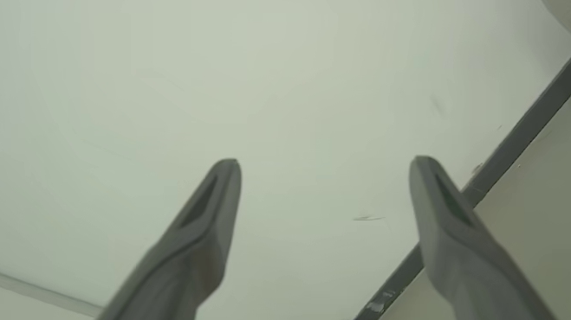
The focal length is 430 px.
The distance from the camera to the spot at pixel column 345, row 310 is 40.3 inches.
The distance from the camera to the spot at pixel column 233, row 128 is 31.8 inches.
The distance from the camera to the spot at pixel column 56, row 142 is 33.1 inches.
The distance from the camera to the spot at pixel column 206, row 22 is 28.1 inches.
